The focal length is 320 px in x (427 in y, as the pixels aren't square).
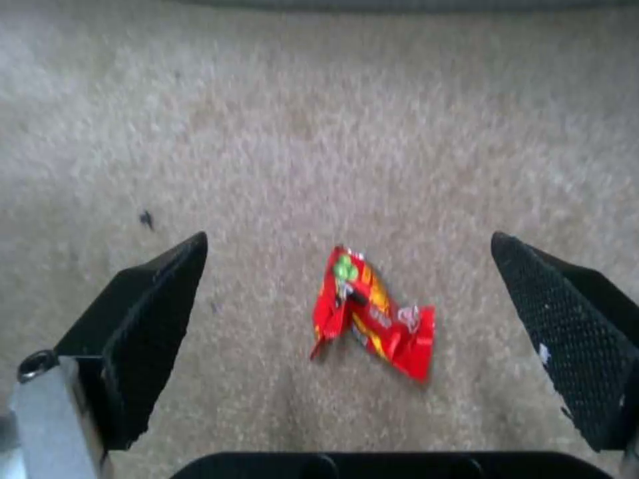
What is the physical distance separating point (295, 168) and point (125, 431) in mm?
196

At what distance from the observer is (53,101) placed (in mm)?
297

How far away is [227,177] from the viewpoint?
0.26 meters

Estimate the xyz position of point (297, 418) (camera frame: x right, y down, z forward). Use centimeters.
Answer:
(-1.4, 8.2, 19.5)

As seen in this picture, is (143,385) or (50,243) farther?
(50,243)

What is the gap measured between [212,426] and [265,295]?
69 millimetres

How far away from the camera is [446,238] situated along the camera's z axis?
22.5 cm

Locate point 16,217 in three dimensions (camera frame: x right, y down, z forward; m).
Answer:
(-0.248, -0.013, 0.261)

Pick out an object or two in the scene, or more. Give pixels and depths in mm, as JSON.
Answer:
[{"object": "crumpled red wrapper", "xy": [373, 312], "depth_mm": 198}]

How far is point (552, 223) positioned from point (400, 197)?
0.341 feet

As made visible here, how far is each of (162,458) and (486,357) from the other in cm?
20.4

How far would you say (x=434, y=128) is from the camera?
255mm

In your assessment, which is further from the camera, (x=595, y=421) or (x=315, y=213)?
(x=315, y=213)

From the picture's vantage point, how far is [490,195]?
0.763ft

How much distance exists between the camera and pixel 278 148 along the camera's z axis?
26.0 centimetres

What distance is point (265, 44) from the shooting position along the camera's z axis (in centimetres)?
29.7

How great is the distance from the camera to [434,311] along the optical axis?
0.20 metres

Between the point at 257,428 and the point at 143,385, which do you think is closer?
the point at 143,385
